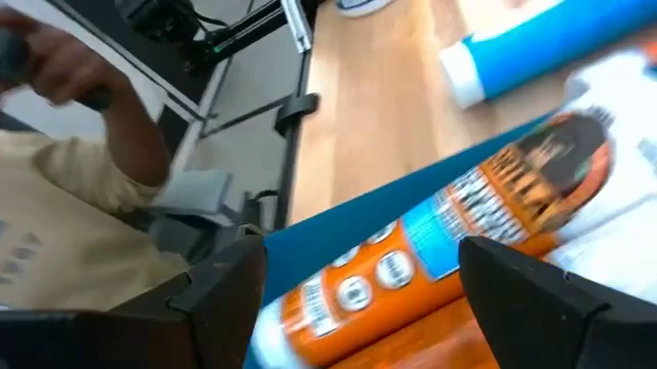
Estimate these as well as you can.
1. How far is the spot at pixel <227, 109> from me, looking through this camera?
about 239.5 centimetres
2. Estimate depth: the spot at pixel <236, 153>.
about 199.7 centimetres
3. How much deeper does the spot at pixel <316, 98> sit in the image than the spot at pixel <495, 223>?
about 24.8 centimetres
